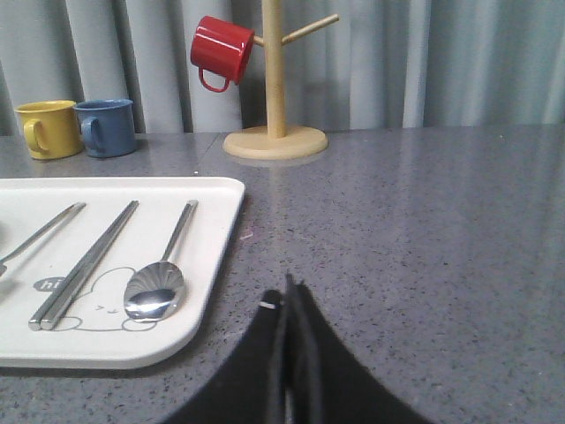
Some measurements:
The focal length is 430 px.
| pixel (363,286) camera distance | 11.5 inches |
| lens-to-pixel (52,155) distance | 23.0 inches |
| pixel (468,41) camera depth | 25.7 inches |
| pixel (53,321) z distance from camera | 10.3 inches |
| pixel (422,173) camera distance | 19.5 inches |
| pixel (483,105) vs pixel (19,390) closest | pixel (19,390) |
| dist pixel (363,286) to pixel (53,321) | 7.6 inches |
